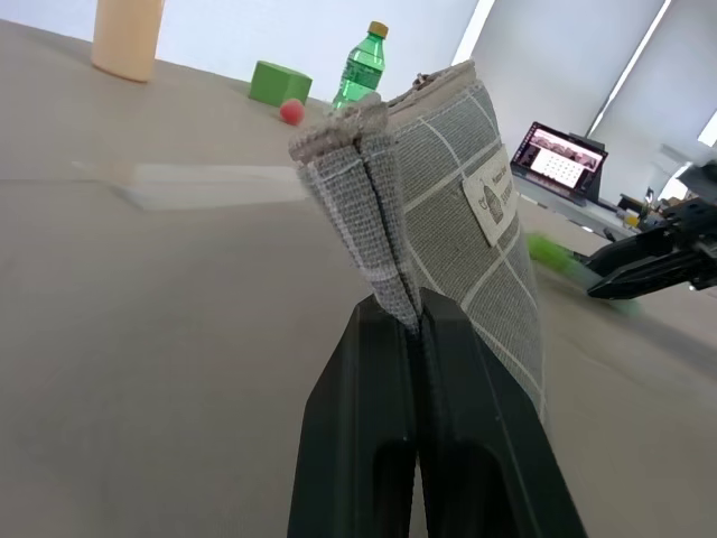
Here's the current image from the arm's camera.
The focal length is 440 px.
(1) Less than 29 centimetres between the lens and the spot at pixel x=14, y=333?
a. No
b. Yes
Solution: b
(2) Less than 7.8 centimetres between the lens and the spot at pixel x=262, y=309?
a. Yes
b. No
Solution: b
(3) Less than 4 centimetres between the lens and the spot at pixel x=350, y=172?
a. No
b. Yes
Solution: a
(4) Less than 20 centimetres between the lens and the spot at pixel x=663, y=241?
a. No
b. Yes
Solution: a
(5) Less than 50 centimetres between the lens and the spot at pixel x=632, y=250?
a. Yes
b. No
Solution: a
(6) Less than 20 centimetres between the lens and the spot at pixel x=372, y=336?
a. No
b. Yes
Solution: b
